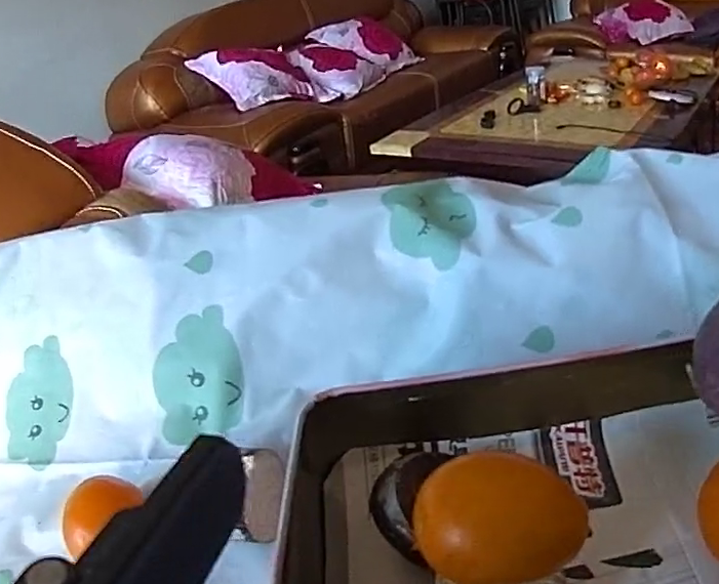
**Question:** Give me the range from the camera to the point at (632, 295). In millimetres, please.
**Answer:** around 253 mm

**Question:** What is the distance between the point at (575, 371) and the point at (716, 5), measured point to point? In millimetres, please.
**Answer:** around 3820 mm

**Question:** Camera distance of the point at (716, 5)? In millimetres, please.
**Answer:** around 2976 mm

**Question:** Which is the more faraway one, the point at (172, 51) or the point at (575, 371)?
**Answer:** the point at (172, 51)

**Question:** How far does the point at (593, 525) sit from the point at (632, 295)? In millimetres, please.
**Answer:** around 111 mm

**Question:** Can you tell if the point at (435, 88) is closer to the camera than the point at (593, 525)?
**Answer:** nope

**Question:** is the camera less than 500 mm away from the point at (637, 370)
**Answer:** yep

